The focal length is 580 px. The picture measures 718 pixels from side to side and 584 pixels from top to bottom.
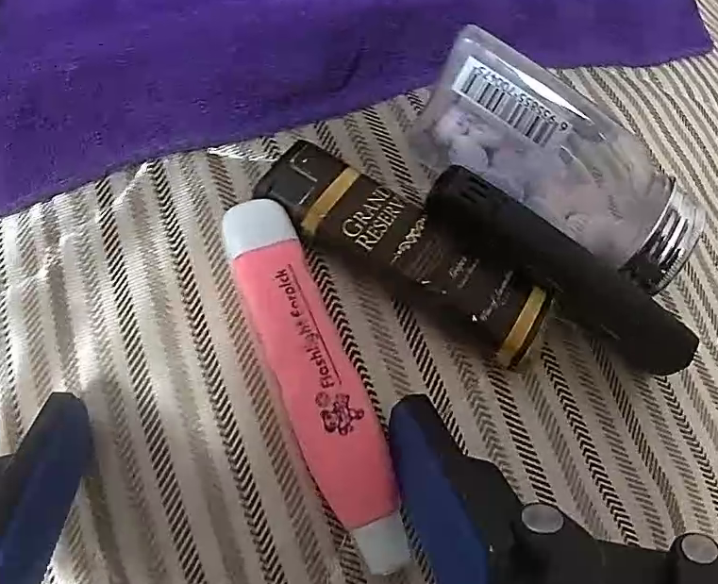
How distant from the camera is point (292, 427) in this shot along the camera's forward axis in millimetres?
123

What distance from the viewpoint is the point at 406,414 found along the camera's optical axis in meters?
0.112

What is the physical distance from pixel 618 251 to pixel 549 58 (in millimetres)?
80

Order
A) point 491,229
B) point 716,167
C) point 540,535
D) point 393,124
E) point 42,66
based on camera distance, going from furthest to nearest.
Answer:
point 716,167, point 393,124, point 491,229, point 42,66, point 540,535

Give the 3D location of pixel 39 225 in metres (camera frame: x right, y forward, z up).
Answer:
(-0.081, 0.131, 0.016)

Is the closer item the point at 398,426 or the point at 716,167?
the point at 398,426

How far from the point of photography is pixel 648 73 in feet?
0.655

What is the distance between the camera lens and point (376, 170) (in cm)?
15.5

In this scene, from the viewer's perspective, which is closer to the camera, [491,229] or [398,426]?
[398,426]

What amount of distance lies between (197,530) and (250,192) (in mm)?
84

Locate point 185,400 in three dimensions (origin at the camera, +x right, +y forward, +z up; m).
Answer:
(-0.037, 0.122, -0.024)

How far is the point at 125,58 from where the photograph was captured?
115 mm

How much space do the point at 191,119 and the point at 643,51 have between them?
171mm

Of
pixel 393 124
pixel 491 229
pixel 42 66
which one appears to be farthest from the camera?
pixel 393 124

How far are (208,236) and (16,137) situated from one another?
54 mm

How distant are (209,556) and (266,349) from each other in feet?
0.153

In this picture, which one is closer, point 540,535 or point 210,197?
point 540,535

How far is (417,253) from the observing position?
5.32 inches

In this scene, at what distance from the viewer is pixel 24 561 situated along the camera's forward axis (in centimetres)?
6.9

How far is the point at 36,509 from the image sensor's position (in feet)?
0.254

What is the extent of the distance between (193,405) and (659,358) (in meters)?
0.112

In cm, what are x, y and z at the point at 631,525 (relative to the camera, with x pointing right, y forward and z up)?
(7.0, 12.5, -5.7)

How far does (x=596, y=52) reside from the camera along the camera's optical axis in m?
0.183
